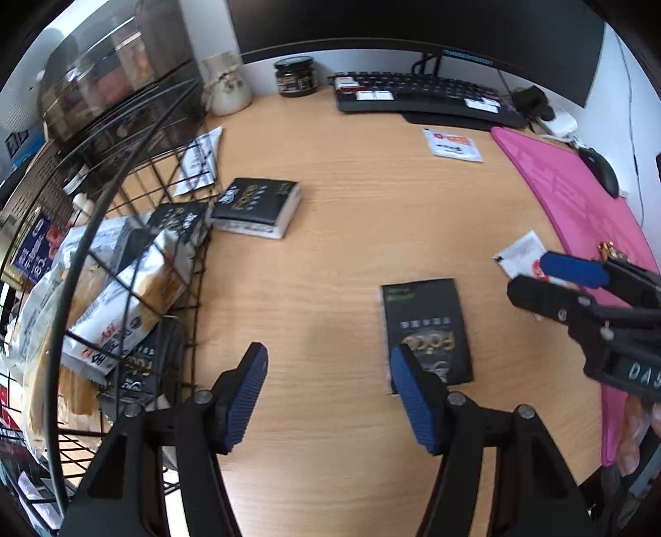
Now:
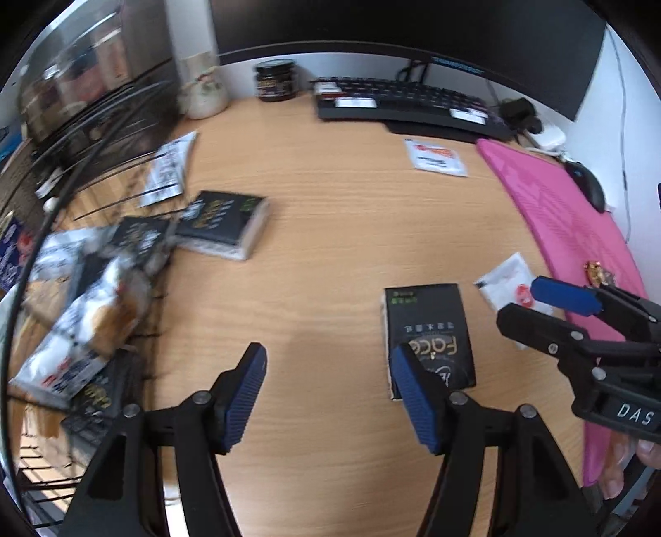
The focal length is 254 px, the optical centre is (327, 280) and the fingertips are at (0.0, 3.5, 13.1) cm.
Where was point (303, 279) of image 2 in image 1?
[332, 257]
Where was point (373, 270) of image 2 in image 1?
[397, 248]
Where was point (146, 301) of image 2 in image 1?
[188, 274]
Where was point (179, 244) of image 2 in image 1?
[217, 225]
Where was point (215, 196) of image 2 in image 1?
[248, 183]
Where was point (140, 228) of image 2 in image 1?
[178, 212]
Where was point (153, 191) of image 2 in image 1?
[186, 179]
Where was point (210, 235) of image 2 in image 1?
[246, 217]
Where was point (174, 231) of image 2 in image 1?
[211, 214]
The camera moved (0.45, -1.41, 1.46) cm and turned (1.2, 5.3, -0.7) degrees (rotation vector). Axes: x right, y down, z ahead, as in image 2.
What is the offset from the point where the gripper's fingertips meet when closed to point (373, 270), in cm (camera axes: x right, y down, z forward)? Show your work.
Match in image 1: (397, 248)
Lens distortion: too large to triangulate
Estimated depth: about 16.9 cm
Right of the camera = (x - centre x) * depth / focal length = (373 - 327) * 16.9 / 254 = 3.1 cm
Down from the camera = (y - centre y) * depth / focal length = (270 - 280) * 16.9 / 254 = -0.7 cm
Offset = (right, down, depth) - fingertips = (3.1, -0.7, 16.9) - (0.0, 3.5, 13.1) = (3.1, -4.2, 3.8) cm
Between the fingers? no
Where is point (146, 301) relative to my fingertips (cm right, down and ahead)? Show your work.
Match in image 1: (188, 274)
Lens distortion: too large to triangulate
Estimated depth: about 13.5 cm
Right of the camera: about -11.8 cm
Down from the camera: about 1.3 cm
Offset = (right, down, depth) - fingertips = (-11.8, 1.3, 13.5) - (0.0, 3.5, 13.1) = (-11.8, -2.2, 0.4) cm
Between the fingers? no
